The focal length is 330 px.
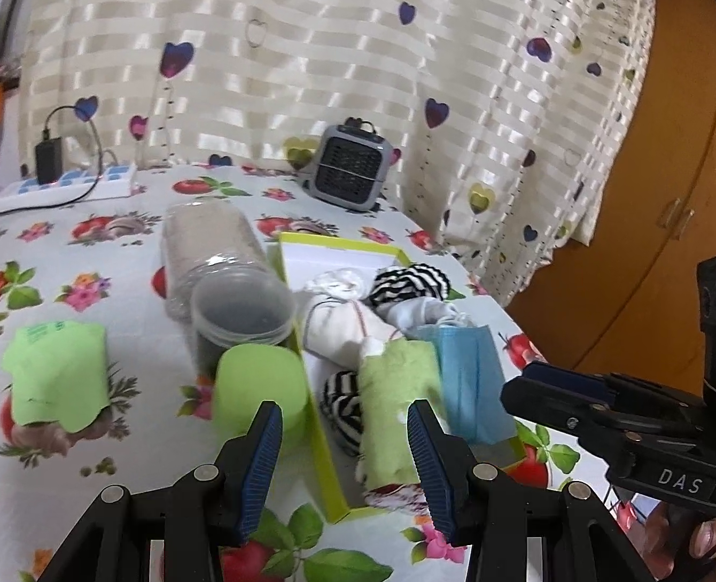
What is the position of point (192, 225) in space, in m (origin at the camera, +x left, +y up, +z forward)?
(0.139, 0.058, 0.251)

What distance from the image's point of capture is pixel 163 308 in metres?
0.25

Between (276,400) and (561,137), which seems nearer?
(276,400)

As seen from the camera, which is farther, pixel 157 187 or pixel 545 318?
pixel 545 318

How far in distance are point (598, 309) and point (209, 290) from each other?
1031 millimetres

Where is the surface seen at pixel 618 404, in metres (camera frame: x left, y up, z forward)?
(-0.152, -0.060, 0.137)

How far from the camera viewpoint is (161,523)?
0.175ft

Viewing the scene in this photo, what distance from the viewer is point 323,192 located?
0.53m

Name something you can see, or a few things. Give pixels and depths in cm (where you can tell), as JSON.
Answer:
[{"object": "lime-green box", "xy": [325, 458], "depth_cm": 16.4}, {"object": "green towel", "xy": [397, 389], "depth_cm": 18.0}, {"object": "blue face mask", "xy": [467, 378], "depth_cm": 20.1}, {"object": "green pouch", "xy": [58, 375]}, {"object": "small grey fan", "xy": [352, 167], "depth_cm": 50.5}, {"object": "green-lidded tub", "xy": [258, 389], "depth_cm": 15.3}]

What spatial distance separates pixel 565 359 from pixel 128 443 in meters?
1.11

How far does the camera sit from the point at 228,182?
20.12 inches

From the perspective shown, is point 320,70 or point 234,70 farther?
point 320,70

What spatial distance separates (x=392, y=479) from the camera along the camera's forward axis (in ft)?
0.44

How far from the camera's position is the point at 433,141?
0.63 m

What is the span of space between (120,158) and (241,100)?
0.798 ft

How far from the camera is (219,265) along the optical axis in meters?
0.22

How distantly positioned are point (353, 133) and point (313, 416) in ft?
1.45

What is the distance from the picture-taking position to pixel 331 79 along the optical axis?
1.709ft
